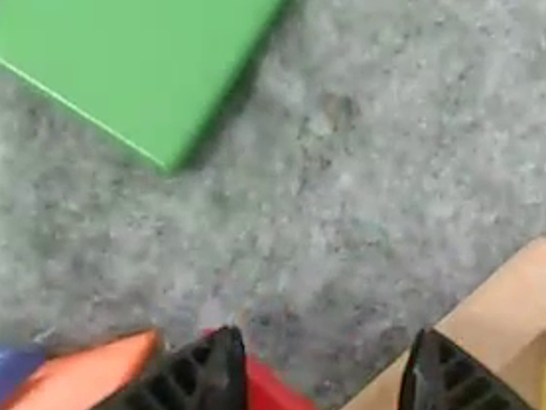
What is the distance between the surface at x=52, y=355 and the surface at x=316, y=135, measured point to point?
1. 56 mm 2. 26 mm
1
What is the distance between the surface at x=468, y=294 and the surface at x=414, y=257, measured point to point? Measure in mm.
10 mm
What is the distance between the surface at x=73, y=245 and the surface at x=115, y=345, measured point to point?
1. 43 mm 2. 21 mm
2
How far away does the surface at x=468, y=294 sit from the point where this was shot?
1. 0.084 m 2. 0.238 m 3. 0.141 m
3
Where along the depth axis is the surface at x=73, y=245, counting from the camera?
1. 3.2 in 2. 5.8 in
2
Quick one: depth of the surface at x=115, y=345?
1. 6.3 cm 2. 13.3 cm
2
